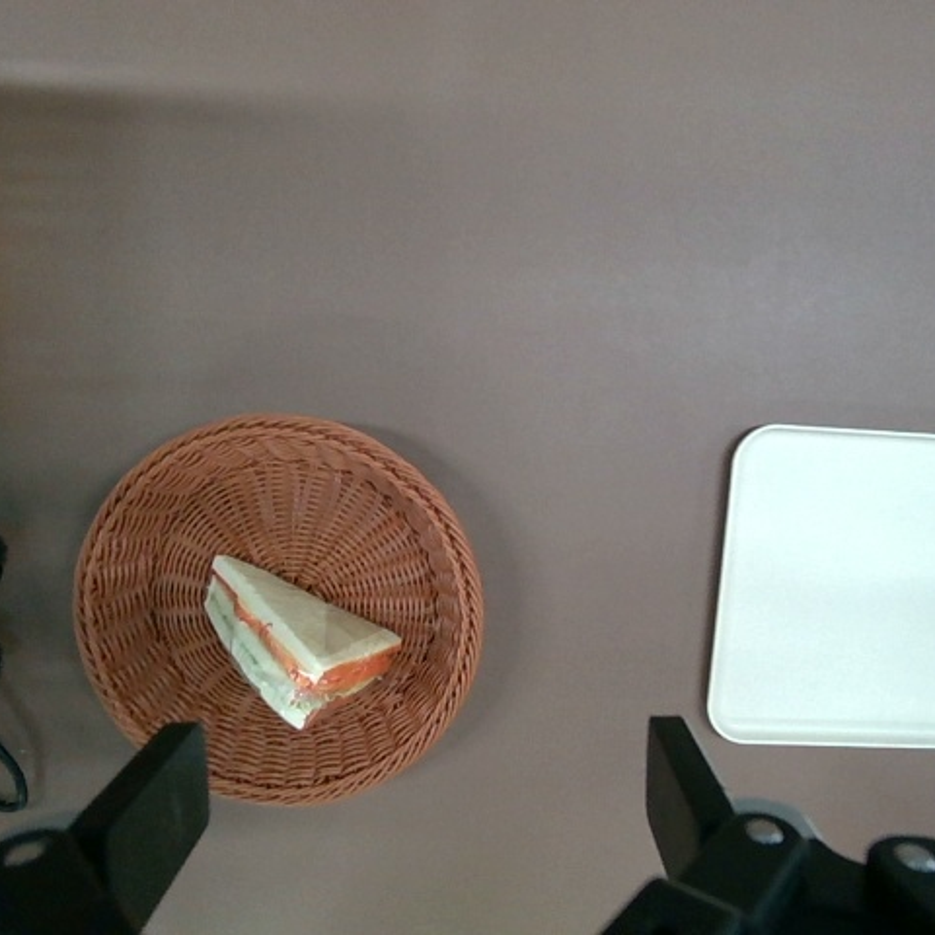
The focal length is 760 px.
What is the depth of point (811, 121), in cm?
56.2
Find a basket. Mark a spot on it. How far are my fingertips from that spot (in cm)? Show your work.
Where the fingertips would meet: pixel (469, 719), depth ≈ 16.3 cm
Basket: pixel (293, 495), depth ≈ 57.0 cm
Ahead = object depth - fingertip depth = 57.0 - 16.3 = 40.7 cm
Right of the fingertips ≈ -16.3 cm
Down from the fingertips ≈ -3.9 cm
Total distance = sqrt(ahead^2 + right^2 + down^2) = sqrt(40.7^2 + (-16.3)^2 + (-3.9)^2) = 44.0 cm
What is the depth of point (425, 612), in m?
0.587
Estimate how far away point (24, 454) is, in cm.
57.2
